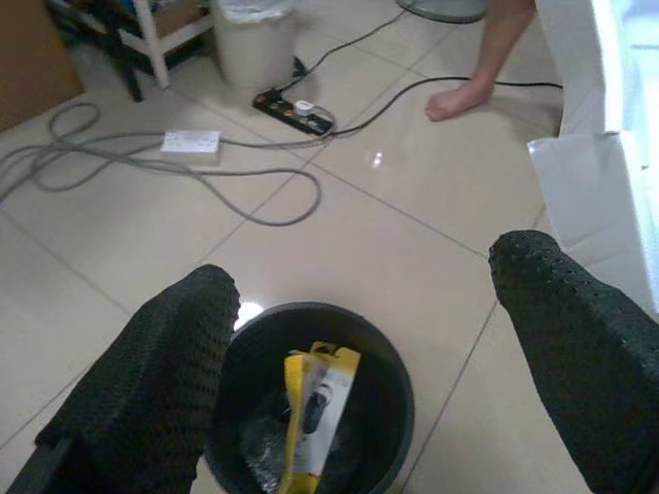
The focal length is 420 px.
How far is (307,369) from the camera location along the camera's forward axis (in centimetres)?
58.3

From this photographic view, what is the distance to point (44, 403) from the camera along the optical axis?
0.714 metres

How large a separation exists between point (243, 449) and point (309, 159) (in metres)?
0.711

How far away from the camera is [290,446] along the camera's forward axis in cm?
54.1

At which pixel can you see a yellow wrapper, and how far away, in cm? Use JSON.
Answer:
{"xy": [312, 407], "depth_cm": 59.3}

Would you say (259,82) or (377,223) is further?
(259,82)

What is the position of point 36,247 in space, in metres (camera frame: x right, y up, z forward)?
(-0.628, -0.005, 0.877)

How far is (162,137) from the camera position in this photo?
42.74 inches

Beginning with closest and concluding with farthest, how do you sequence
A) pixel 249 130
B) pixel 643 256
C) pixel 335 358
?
pixel 643 256 < pixel 335 358 < pixel 249 130

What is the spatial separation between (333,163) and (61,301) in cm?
68.3

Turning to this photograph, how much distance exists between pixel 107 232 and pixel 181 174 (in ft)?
0.721

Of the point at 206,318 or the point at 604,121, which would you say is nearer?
the point at 206,318

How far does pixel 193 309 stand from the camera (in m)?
0.078

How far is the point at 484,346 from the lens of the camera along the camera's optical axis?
840 millimetres

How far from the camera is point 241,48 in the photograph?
110.3 centimetres

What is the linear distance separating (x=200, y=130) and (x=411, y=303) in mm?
714

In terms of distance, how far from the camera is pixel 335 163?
109.0 centimetres

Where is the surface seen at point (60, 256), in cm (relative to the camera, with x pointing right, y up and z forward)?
(-57.3, -2.5, 87.0)
